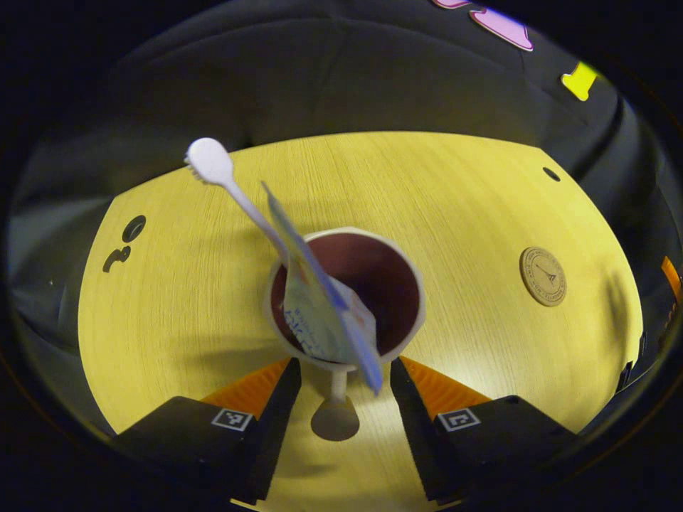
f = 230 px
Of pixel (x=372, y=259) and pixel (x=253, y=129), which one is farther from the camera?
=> Pixel (x=253, y=129)
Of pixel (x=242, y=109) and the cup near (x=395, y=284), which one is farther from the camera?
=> Pixel (x=242, y=109)
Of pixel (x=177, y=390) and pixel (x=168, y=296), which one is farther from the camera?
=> Pixel (x=168, y=296)
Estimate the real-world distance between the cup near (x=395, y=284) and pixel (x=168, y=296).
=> ~227 mm
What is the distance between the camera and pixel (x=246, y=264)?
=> ~212 mm
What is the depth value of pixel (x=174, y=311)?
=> ~181 mm
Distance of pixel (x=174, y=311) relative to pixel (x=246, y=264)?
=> ~99 mm
